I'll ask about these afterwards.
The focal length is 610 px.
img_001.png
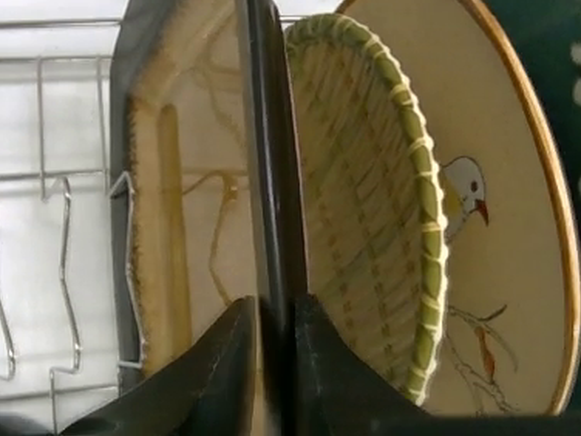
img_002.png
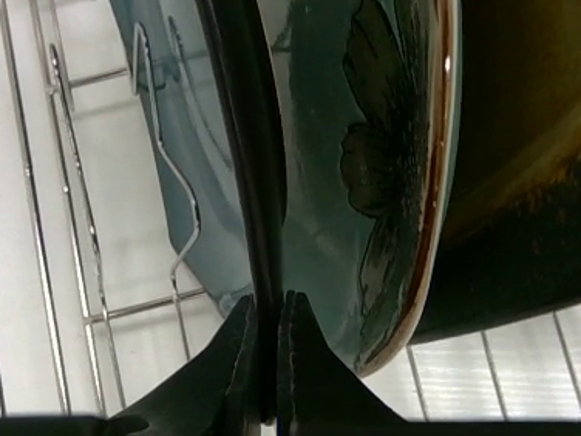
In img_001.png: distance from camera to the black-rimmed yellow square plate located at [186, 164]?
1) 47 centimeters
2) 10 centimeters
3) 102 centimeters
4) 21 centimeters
4
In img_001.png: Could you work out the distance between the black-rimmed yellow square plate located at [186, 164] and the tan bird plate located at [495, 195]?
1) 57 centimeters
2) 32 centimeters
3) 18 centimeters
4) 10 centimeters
4
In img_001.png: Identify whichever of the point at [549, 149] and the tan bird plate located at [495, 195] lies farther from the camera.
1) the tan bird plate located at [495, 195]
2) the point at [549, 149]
1
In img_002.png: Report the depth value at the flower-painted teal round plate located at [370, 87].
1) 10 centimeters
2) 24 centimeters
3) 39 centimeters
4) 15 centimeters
4
